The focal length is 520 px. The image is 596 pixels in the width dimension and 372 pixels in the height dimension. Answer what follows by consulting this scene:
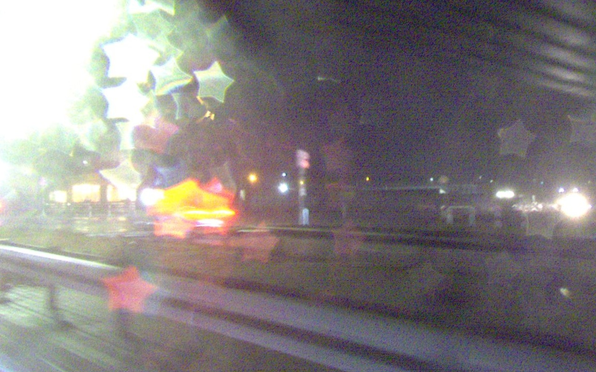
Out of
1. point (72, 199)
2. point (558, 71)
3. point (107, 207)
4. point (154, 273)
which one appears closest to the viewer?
point (154, 273)

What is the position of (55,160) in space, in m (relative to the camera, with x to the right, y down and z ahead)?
(-24.56, -2.51, 57.14)

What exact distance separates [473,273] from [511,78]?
676 centimetres

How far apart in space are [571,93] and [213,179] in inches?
1662

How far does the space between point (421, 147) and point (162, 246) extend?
17742 millimetres

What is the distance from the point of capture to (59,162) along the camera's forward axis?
2246 inches

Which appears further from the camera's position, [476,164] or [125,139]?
[125,139]

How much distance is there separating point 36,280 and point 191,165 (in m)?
43.1

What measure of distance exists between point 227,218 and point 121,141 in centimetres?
3812

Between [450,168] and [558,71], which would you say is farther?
[450,168]

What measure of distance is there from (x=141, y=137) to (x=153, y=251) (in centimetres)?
3925

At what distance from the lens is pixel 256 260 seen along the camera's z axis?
11.6 m

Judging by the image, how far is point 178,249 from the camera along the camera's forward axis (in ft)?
49.8

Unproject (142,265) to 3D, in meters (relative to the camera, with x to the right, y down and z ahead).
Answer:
(-3.16, 1.60, 11.26)

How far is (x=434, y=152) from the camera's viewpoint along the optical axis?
2925 centimetres

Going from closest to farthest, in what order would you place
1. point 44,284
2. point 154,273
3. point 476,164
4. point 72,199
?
point 44,284, point 154,273, point 476,164, point 72,199

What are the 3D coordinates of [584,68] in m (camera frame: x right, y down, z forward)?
(7.78, -3.12, 13.26)

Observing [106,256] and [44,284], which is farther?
[106,256]

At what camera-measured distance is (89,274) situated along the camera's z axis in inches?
398

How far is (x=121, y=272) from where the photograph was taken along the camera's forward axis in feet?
33.9

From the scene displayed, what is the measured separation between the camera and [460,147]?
94.9 feet

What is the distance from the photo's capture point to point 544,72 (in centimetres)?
1371

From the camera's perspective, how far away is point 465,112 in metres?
28.5
